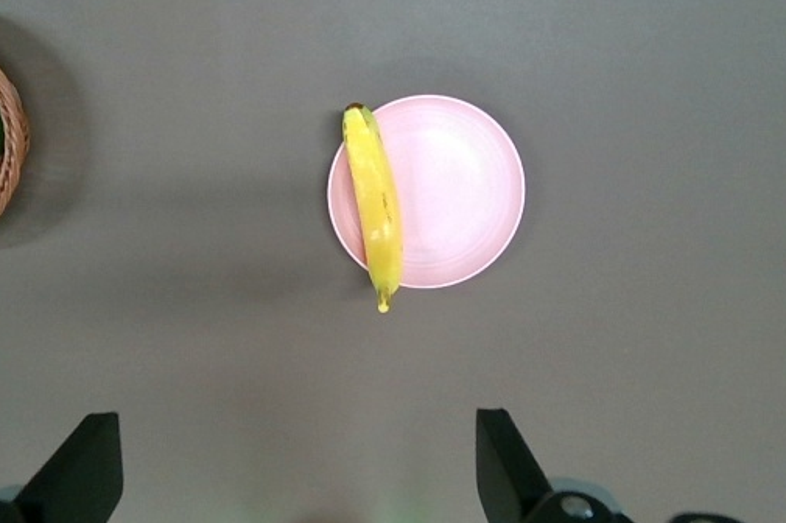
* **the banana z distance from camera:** 22.4 inches
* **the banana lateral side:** right
